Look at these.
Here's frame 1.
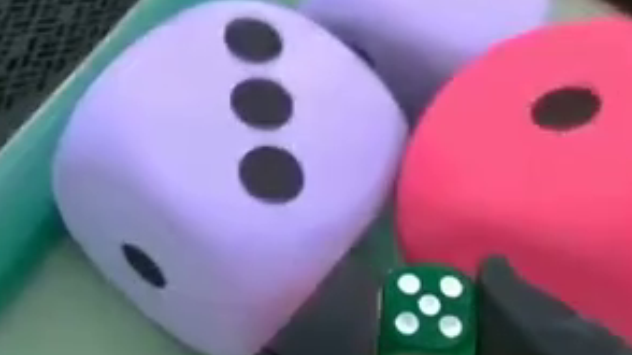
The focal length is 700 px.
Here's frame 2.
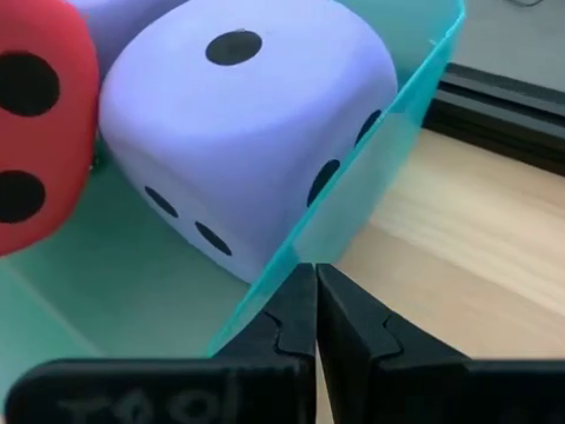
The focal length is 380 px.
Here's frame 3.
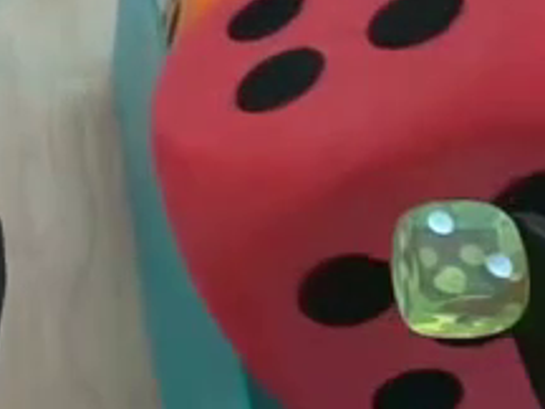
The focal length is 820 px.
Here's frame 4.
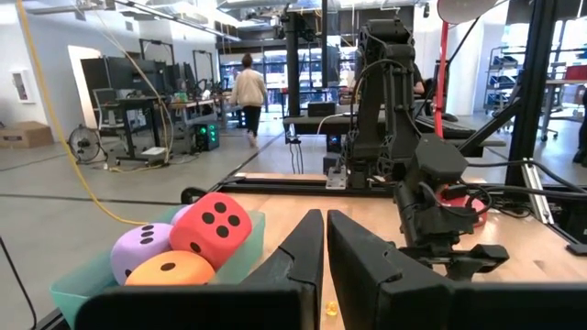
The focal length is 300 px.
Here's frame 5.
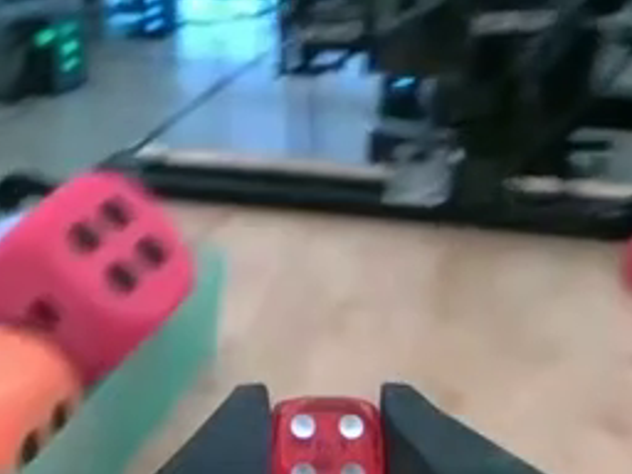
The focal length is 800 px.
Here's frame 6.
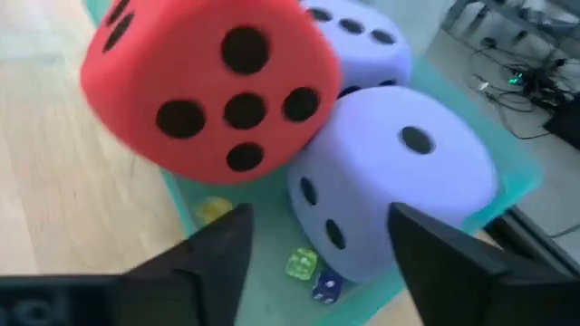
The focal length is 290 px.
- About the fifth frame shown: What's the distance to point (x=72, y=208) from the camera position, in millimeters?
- 367 millimetres
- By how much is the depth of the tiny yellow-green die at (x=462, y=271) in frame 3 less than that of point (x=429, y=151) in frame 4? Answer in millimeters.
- 283 millimetres
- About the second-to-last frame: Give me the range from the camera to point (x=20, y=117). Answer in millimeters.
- 4086 millimetres
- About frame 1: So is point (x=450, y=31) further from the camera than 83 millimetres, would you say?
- Yes
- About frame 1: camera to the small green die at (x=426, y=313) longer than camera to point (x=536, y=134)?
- No
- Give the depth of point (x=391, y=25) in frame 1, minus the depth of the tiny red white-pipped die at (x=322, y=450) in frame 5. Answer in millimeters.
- 105 millimetres
